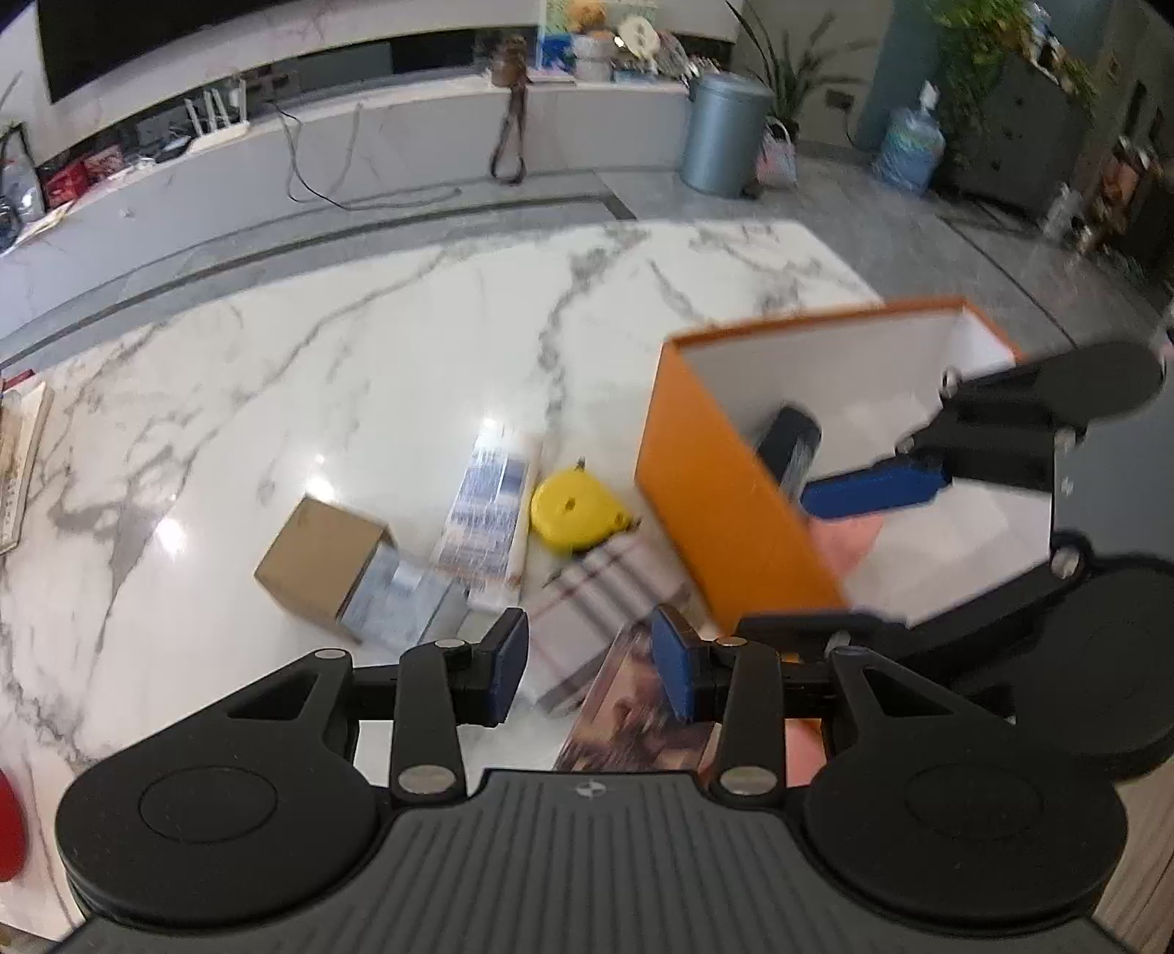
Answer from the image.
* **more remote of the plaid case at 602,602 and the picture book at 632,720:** plaid case
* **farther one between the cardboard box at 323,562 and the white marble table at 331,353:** white marble table
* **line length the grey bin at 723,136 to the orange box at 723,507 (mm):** 1603
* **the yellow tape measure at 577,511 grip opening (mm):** 52
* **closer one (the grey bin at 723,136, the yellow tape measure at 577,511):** yellow tape measure
